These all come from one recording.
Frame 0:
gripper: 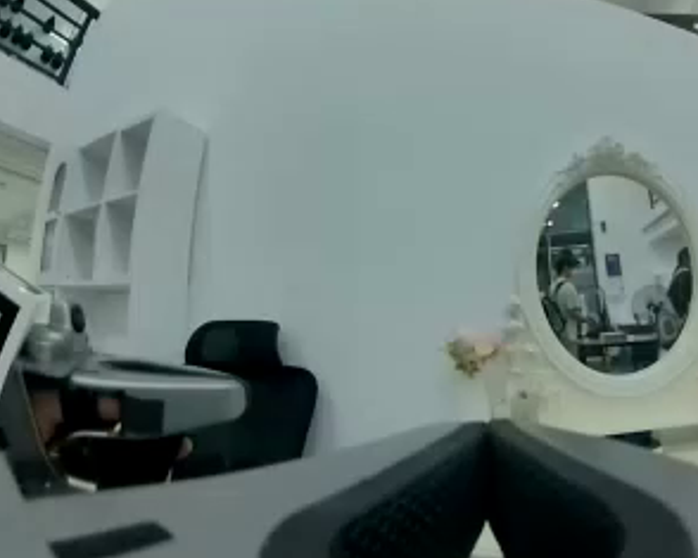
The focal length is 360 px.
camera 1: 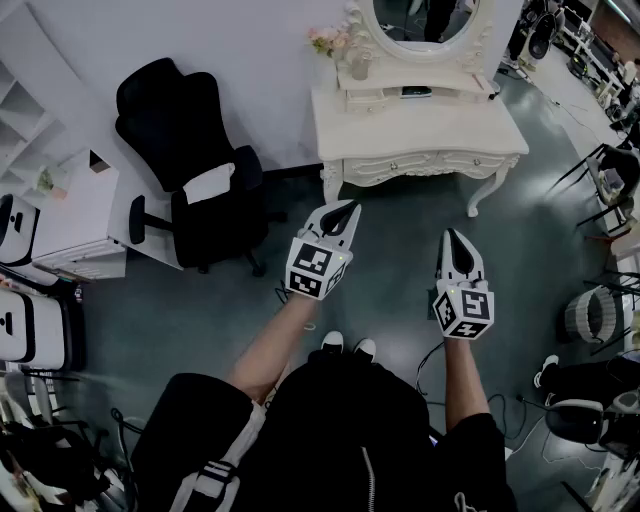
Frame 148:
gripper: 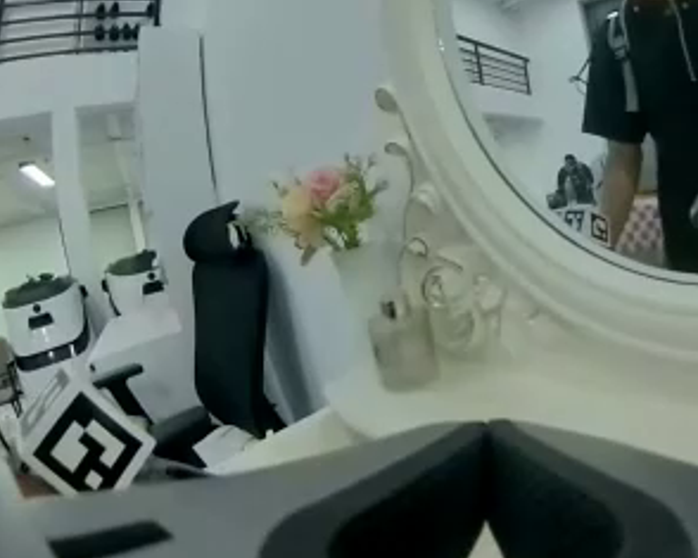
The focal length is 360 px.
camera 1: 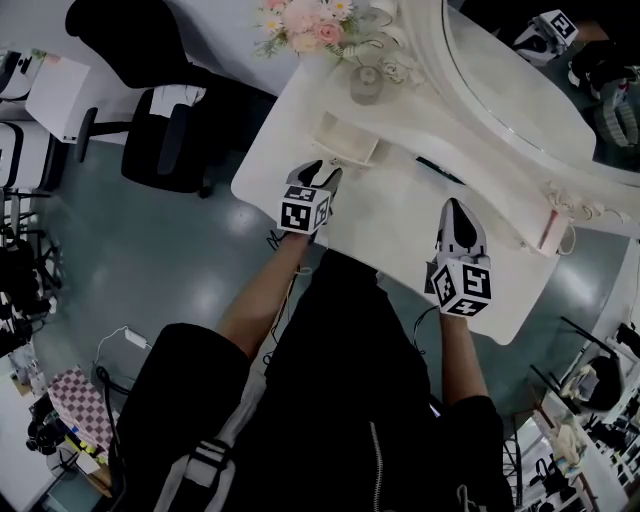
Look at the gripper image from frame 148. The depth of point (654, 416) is 19.6 centimeters.
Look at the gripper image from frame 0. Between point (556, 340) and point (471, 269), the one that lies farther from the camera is point (471, 269).
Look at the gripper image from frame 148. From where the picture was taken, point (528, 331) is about 30.3 centimeters away.
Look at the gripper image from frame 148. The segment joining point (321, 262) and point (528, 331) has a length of 48.4 centimeters.
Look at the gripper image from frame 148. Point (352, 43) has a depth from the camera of 44.1 centimeters.
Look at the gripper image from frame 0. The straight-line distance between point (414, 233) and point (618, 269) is 61.0 centimeters.
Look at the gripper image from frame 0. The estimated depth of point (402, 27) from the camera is 118.1 centimeters.
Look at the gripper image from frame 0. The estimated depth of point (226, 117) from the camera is 154.2 centimeters.
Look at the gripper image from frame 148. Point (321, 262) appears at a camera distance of 72.8 centimeters.
